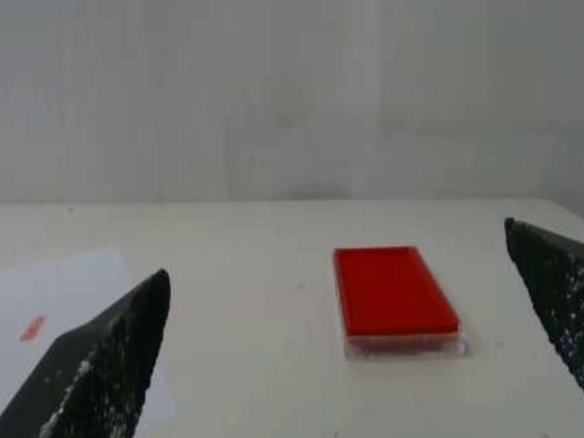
Question: How far off is the spot at pixel (320, 177) from the spot at pixel (375, 195), in cm? Reply in plain English.
Answer: About 8.3cm, straight-line.

Question: How far away does the spot at pixel (152, 57) sit from the point where this was shot, in cm? Reply in plain English.
Answer: Approximately 57.1cm.

Question: Determine the distance from the spot at pixel (469, 39) to the spot at pixel (329, 248). Use cm. Reply in plain English.
Answer: I'd say 30.5cm.

Question: In this picture, how far from the camera is the spot at pixel (491, 174), in cm? Reply in plain English.
Answer: Roughly 59.4cm.

Question: From the camera's viewpoint, is the spot at pixel (320, 177) closer in than the spot at pixel (2, 247)?
Answer: no

